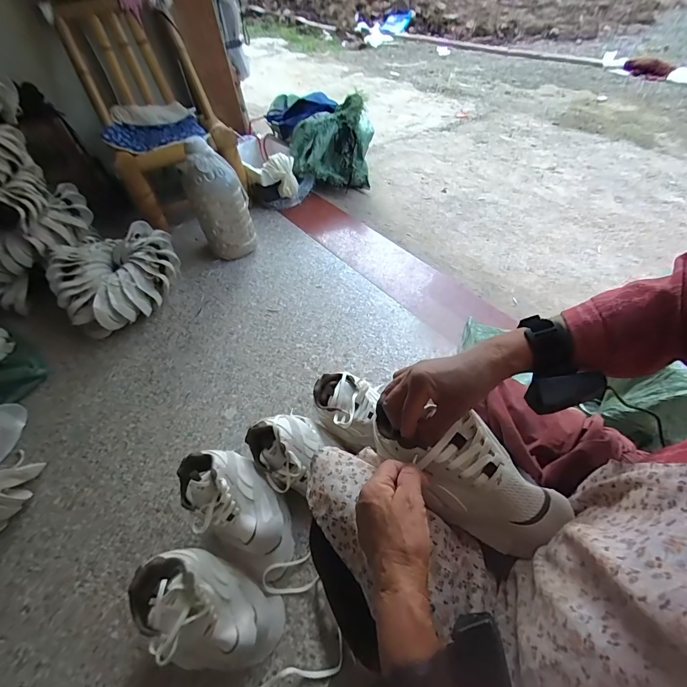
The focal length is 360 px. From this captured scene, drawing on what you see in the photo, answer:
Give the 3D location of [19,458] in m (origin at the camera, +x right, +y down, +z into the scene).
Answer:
(-0.875, 0.312, 0.965)

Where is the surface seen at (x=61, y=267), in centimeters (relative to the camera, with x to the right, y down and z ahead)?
(-99.2, -26.6, 125.7)

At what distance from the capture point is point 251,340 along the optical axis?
1.15 metres

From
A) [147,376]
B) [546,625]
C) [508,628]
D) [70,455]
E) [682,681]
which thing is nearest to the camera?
[682,681]

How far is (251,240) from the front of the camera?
1.44m

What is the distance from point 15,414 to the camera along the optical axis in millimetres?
987

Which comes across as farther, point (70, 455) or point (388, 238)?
point (388, 238)

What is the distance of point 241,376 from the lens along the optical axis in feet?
3.47

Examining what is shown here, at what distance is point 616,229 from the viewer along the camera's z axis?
63.46 inches

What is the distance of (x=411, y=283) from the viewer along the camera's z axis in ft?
4.12

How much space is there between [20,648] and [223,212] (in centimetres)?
125.1

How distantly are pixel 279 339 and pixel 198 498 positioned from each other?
54.9cm

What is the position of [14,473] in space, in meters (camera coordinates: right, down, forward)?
(-0.789, 0.312, 0.857)

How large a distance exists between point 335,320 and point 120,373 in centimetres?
69.2

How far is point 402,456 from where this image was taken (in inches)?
15.27

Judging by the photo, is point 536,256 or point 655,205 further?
point 655,205

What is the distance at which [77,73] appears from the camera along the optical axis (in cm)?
147.0

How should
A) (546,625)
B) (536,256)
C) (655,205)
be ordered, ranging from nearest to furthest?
(546,625), (536,256), (655,205)

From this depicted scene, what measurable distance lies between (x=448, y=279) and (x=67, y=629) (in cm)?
132.7

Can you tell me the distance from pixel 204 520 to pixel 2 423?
73.0 cm

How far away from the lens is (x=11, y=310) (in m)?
1.31

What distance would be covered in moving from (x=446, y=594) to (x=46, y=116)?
84.83 inches
